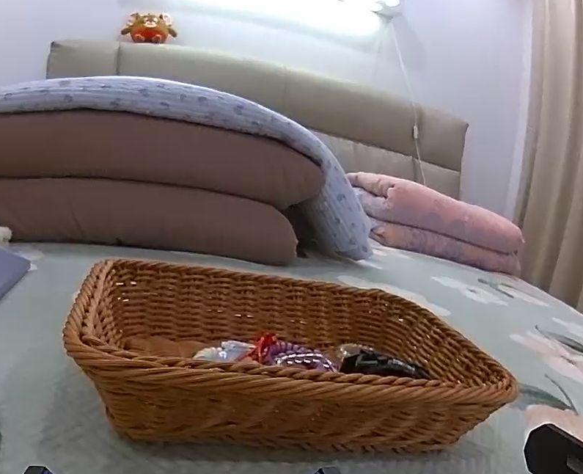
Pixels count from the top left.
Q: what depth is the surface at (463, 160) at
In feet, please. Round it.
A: 8
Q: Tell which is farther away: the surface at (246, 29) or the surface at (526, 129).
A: surface at (526, 129)
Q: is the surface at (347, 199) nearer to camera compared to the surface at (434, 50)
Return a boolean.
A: True
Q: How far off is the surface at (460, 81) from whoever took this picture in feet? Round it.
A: 7
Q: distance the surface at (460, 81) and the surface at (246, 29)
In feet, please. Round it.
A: 4
